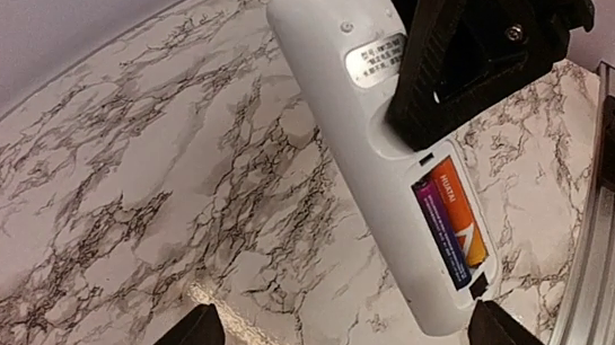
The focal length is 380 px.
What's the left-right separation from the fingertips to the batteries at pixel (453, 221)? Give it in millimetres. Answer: 37mm to the right.
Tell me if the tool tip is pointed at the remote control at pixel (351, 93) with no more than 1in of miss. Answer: No.
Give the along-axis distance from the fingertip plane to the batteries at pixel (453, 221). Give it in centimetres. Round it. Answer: 4cm.
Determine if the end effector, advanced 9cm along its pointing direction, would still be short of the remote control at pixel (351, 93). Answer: No.
